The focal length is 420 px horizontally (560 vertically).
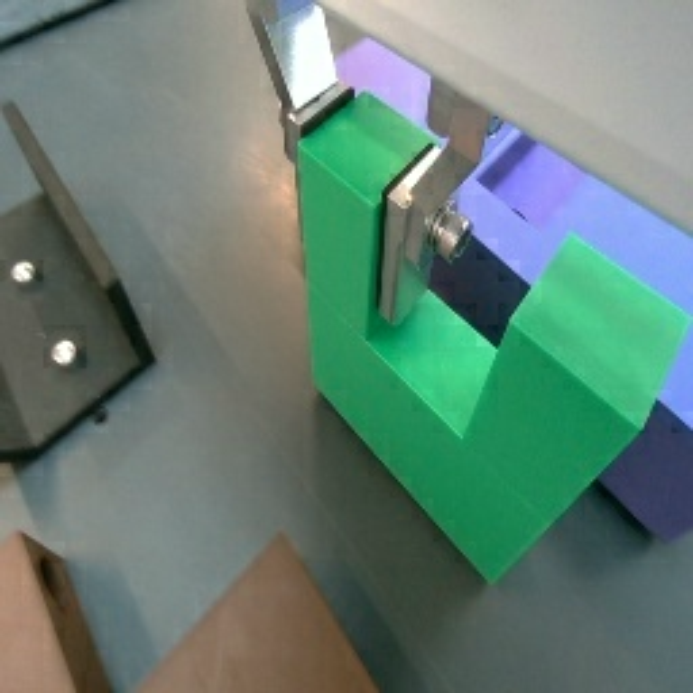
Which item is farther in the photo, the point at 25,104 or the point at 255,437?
the point at 25,104

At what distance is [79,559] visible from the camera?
0.558 feet

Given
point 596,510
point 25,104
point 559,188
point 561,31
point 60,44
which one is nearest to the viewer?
point 561,31

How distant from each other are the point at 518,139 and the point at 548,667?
0.590ft

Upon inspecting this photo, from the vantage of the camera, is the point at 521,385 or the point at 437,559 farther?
the point at 437,559

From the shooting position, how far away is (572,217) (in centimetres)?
18.6

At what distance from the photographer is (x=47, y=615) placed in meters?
0.135

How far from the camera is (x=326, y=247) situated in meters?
0.141

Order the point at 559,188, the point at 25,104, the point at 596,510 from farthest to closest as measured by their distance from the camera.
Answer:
the point at 25,104 → the point at 559,188 → the point at 596,510

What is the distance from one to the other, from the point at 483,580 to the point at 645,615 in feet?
0.213

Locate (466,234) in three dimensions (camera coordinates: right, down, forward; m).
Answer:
(0.035, -0.023, 0.114)

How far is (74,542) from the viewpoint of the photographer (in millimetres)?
172

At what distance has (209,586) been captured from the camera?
16.7 centimetres

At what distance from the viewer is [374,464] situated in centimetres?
19.1

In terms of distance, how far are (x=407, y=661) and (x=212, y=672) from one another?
73 millimetres

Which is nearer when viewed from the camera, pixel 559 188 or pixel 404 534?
pixel 404 534

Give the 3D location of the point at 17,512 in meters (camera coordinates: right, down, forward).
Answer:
(-0.136, 0.053, 0.177)

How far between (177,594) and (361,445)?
3.50 inches

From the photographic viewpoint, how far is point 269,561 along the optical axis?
5.65 inches

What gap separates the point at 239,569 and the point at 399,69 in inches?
8.04

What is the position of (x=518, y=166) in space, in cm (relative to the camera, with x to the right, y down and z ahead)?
(9.8, -7.4, 23.0)

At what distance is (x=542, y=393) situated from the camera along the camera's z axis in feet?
0.333

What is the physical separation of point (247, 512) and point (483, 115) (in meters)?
0.144
